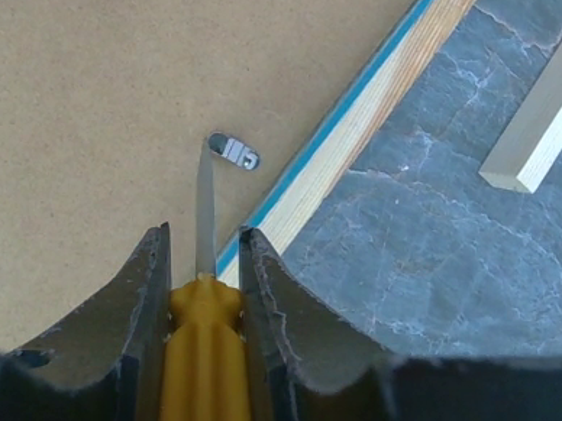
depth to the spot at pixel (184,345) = 0.10 m
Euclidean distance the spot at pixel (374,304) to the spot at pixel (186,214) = 0.10 m
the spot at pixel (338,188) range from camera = 0.26 m
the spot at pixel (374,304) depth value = 0.27 m
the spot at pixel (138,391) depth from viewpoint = 0.06 m
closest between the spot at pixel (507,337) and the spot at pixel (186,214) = the spot at pixel (186,214)
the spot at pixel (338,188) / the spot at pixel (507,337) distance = 0.12 m
